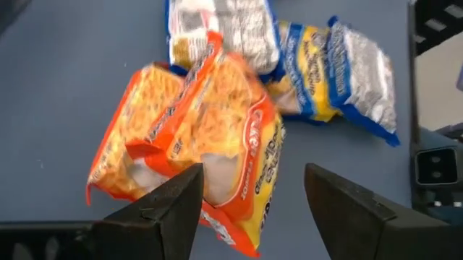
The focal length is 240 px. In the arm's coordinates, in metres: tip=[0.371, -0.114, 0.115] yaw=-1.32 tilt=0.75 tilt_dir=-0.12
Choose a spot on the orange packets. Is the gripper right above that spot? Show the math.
Orange packets: at (196, 137)
Where the gripper would land: (236, 180)
Error right in the picture: about -0.024 m
Error up in the picture: about 0.022 m
Picture right, in the arm's axes = (cos(yaw), sin(yaw)) = (cos(-1.32), sin(-1.32)) = (0.248, -0.969)
Picture up, in the arm's axes = (-sin(yaw), cos(yaw)) = (0.969, 0.248)
Move = error right * picture right + error up * picture up = -0.024 * (0.248, -0.969) + 0.022 * (0.969, 0.248) = (0.015, 0.029) m
Target = tip + move = (0.371, -0.114) + (0.015, 0.029) = (0.386, -0.085) m
Distance to move = sqrt(0.015^2 + 0.029^2) = 0.033 m
Lined up (within 0.02 m)? 0.033 >= 0.02, so no
